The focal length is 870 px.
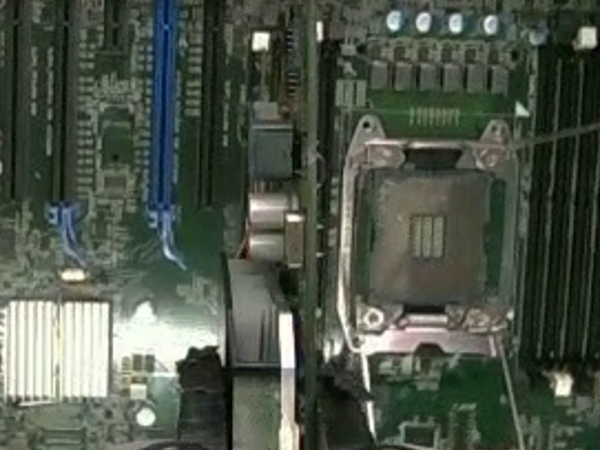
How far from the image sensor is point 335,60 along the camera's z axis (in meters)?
0.36

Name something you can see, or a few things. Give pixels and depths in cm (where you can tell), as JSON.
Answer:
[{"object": "CPU socket", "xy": [428, 233], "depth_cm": 38.4}, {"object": "gpu", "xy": [284, 311]}]

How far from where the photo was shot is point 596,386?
39.1 centimetres

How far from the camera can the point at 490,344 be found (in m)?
0.39

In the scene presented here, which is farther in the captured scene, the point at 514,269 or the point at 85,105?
the point at 514,269

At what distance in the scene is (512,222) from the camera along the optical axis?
1.276ft

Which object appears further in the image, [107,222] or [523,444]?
[523,444]

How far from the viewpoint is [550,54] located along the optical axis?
1.232 feet

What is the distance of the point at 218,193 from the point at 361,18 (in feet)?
0.31

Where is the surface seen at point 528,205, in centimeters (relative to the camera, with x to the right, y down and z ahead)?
(9.8, -1.0, 38.9)

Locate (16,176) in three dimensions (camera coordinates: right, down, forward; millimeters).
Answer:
(-118, -20, 355)

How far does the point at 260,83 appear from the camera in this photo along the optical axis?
0.36 metres

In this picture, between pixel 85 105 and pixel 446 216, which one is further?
pixel 446 216

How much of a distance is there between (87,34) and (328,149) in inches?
4.43

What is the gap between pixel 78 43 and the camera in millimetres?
351

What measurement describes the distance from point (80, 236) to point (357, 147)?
123 mm

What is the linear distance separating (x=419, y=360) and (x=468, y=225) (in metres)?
0.06

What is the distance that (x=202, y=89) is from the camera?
1.181 feet
